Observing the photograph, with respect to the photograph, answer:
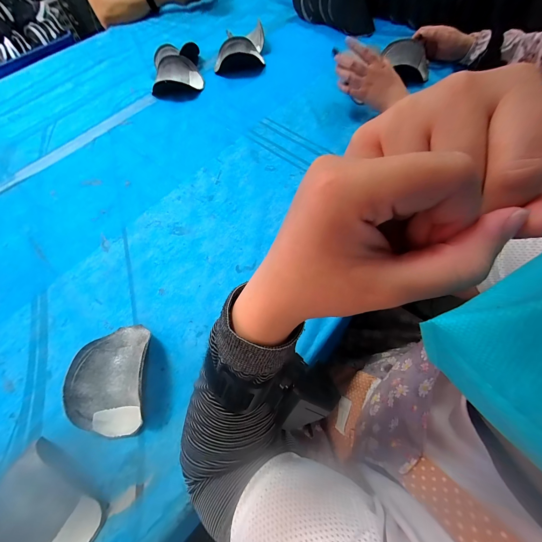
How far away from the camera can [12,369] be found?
0.363 metres

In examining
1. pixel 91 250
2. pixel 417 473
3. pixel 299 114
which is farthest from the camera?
pixel 299 114

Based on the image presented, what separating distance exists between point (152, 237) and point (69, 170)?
11.74 inches

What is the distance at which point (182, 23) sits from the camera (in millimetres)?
795

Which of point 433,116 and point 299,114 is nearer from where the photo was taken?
point 433,116

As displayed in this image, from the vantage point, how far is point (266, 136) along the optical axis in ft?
1.797

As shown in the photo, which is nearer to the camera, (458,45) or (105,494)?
(105,494)

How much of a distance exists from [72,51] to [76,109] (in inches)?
14.07

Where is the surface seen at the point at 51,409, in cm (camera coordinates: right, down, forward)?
(-30.4, 19.2, 33.0)

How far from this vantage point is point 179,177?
0.501 m

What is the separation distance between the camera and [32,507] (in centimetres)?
28.0

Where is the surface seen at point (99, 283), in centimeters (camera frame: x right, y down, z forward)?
(-29.6, 2.1, 41.1)

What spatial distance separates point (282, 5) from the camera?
0.812m

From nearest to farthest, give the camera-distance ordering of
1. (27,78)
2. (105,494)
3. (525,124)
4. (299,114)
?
(525,124), (105,494), (299,114), (27,78)

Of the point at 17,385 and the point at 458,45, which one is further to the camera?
the point at 458,45

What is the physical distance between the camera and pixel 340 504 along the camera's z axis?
18.9 cm

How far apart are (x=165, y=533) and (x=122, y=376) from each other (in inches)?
7.34

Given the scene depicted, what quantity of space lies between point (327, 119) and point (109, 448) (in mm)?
732

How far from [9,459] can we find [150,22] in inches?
47.47

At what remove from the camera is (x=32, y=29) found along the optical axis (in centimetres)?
156.8

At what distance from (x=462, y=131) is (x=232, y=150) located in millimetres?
507

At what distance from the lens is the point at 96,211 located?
478mm

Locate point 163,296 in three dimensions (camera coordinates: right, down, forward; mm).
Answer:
(-178, 43, 395)
